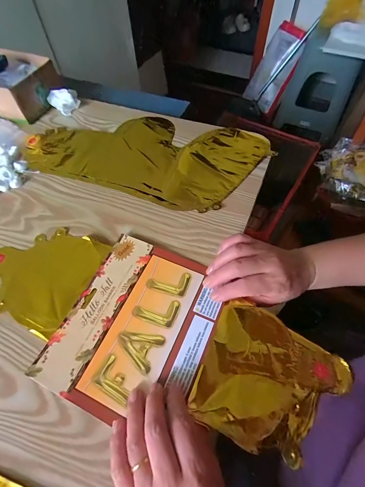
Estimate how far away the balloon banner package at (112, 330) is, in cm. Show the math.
Edge pixels: (191, 260), (87, 412)
True span: about 21.2 cm
Span in pixels = sqrt((191 - 87)^2 + (412 - 260)^2) = 184 px
Focal length: about 250 px
Distance from the camera = focal length * true span / span in pixels = 250 * 21.2 / 184 = 28.8 cm
